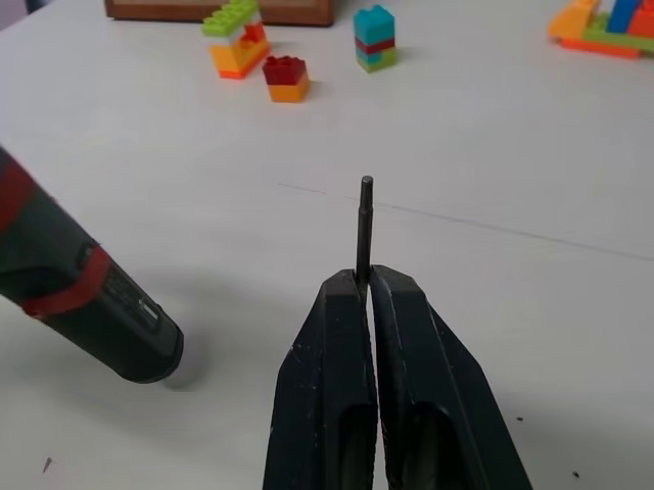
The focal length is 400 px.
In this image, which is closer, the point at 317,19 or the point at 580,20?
the point at 580,20

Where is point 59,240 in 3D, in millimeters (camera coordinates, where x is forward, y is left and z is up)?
(142, 94, 2)

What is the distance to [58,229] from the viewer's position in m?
0.143

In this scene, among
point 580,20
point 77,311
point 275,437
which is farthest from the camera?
point 580,20

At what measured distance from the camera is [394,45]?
1.282 feet

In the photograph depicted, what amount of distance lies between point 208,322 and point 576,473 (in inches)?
7.66

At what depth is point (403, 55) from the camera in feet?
1.365

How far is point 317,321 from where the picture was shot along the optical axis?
75 millimetres

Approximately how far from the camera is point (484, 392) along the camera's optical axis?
6.3 centimetres

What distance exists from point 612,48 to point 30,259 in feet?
1.504

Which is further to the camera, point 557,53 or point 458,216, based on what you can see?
point 557,53

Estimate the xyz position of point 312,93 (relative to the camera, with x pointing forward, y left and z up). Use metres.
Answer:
(0.395, 0.011, 0.150)

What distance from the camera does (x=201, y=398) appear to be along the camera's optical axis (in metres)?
0.213

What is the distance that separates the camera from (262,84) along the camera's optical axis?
419mm

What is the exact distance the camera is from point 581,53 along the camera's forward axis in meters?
0.373

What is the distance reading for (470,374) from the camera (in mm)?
66

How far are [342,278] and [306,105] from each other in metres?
0.327

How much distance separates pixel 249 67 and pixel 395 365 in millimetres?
438

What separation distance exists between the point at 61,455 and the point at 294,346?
207mm

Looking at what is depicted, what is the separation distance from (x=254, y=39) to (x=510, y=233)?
13.43 inches

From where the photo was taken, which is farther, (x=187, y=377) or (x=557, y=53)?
(x=557, y=53)

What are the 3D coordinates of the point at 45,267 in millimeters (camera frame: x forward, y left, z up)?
(139, 96, -7)

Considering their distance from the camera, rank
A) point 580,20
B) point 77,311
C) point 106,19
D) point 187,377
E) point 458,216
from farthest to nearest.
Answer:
1. point 106,19
2. point 580,20
3. point 458,216
4. point 187,377
5. point 77,311
